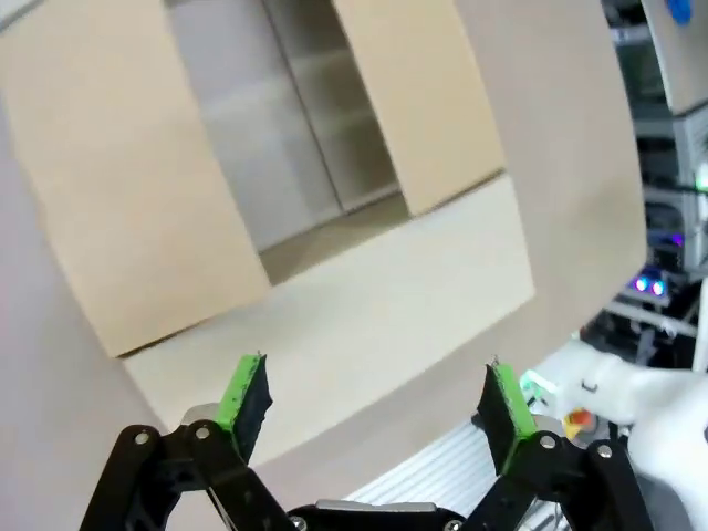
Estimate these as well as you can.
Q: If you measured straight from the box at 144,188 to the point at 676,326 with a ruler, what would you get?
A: Estimated: 184.7 cm.
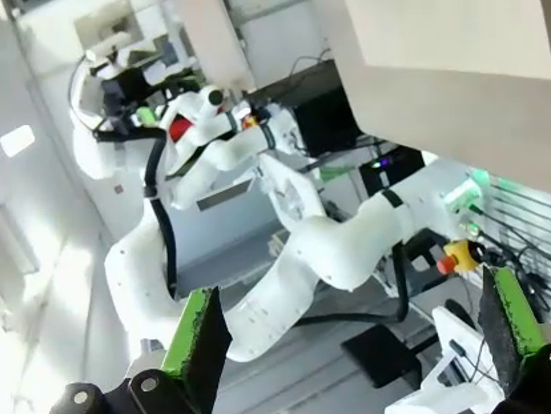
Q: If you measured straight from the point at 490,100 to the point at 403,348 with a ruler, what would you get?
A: Estimated: 275.8 cm.
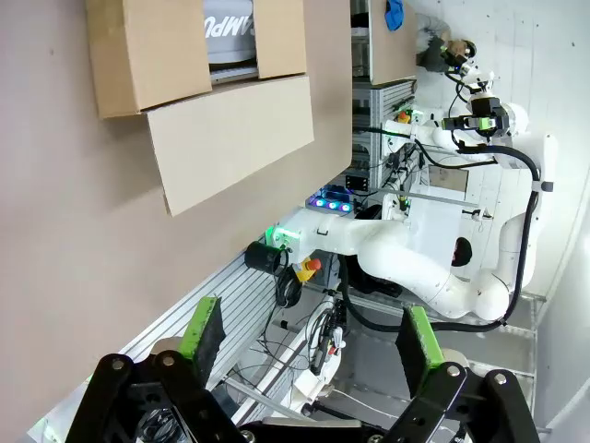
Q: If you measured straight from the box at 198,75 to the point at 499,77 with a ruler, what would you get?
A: Estimated: 303.2 cm.
